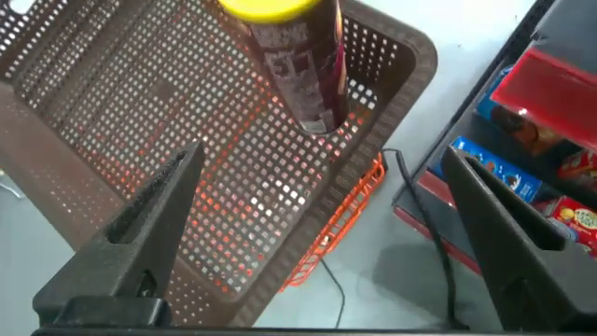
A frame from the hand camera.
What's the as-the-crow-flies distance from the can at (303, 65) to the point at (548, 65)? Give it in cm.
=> 16.5 centimetres
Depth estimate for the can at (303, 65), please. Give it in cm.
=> 20.8 centimetres
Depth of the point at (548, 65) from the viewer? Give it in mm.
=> 202 millimetres
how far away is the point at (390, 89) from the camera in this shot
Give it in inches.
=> 13.2 inches
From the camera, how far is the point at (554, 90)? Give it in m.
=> 0.207 metres
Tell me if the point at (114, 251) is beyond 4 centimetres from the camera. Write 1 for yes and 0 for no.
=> 1
